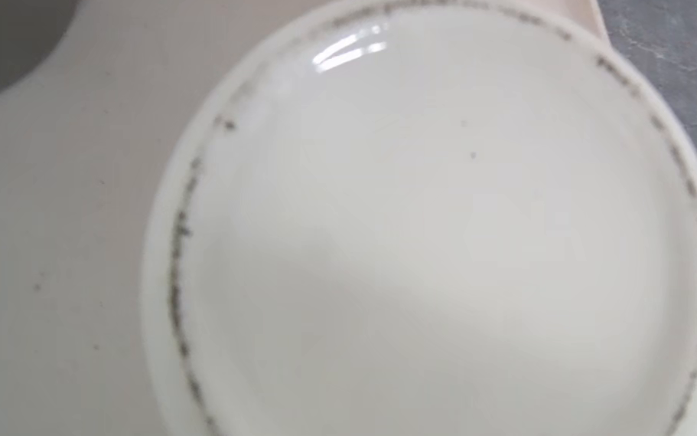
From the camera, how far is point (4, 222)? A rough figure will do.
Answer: 15 cm.
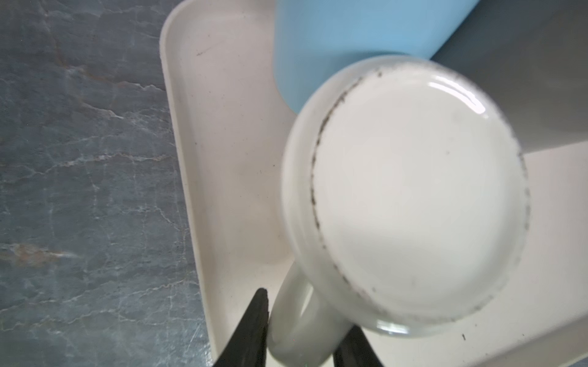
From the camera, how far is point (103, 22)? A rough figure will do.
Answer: 13 cm.
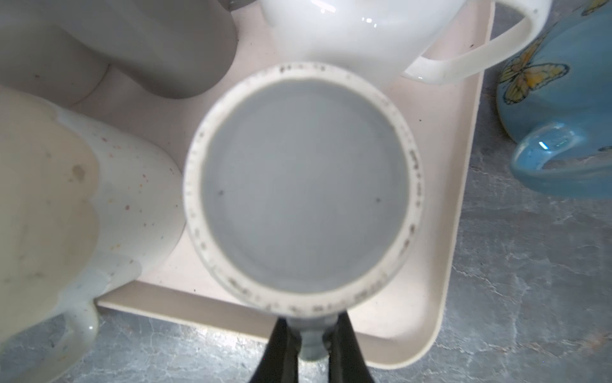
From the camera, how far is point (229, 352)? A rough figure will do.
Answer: 14 cm.
